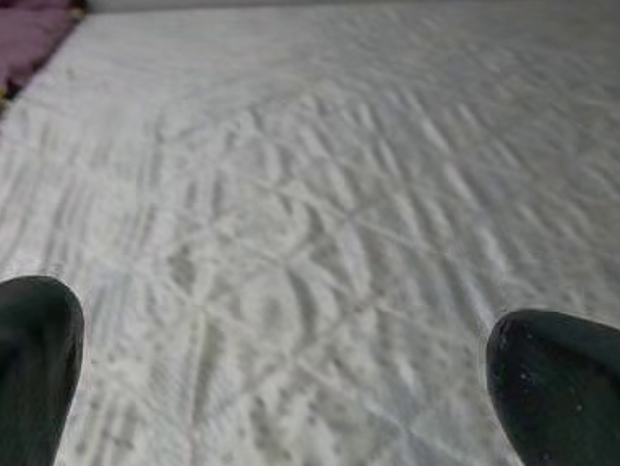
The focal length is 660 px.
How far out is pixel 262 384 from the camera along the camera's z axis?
0.453 meters

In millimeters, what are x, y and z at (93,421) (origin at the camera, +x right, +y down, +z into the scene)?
(-145, 126, 421)

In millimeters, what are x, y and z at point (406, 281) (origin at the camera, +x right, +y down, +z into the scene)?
(79, 41, 558)

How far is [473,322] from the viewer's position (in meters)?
0.516

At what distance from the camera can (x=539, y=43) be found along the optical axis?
1129 mm

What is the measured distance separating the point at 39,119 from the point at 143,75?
0.618 ft

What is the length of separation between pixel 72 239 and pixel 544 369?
585mm

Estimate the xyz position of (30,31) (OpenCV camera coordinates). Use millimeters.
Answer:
(-467, -335, 1085)

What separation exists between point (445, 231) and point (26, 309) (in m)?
0.567

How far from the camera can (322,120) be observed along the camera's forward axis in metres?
0.845

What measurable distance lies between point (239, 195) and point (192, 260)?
12.2 cm

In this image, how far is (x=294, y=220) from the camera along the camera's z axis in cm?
64.1

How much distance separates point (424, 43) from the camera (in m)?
1.121

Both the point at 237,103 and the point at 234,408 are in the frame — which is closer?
the point at 234,408

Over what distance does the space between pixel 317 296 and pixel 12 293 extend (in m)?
0.457

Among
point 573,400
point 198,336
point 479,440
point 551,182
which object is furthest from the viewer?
point 551,182

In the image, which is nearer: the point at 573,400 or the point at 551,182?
the point at 573,400

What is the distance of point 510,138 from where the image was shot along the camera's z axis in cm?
80.8

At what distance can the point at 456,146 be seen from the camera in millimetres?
788

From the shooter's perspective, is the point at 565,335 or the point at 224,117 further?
the point at 224,117

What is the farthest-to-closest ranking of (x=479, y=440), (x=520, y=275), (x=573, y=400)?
(x=520, y=275)
(x=479, y=440)
(x=573, y=400)

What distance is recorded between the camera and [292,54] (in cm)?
107.0

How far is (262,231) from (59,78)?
0.543 metres
